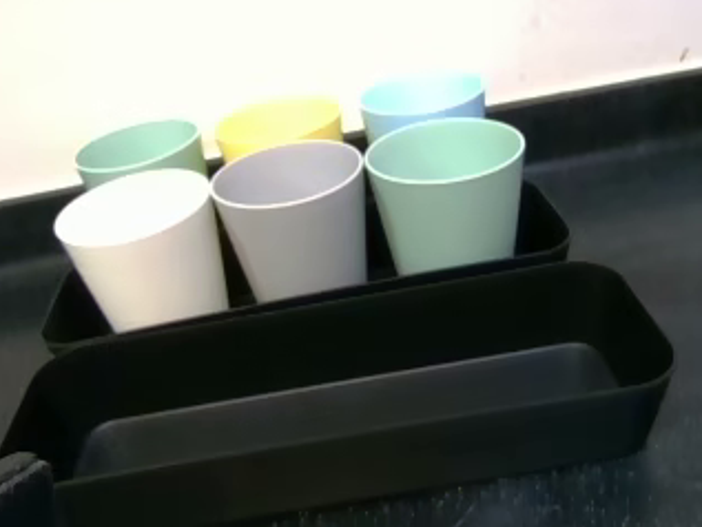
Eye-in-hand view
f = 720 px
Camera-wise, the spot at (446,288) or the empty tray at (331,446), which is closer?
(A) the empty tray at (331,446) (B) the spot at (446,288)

(A) the empty tray at (331,446)

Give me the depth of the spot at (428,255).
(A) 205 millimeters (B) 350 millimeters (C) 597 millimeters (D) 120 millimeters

(B) 350 millimeters

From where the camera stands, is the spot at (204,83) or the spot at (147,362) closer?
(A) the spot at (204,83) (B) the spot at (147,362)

(B) the spot at (147,362)

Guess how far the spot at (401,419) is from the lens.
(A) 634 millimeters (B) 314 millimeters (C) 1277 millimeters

(B) 314 millimeters

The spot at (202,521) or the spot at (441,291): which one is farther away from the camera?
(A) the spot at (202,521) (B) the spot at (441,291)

(B) the spot at (441,291)

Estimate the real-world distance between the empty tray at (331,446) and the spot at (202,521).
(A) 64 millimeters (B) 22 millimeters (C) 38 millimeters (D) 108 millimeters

(A) 64 millimeters

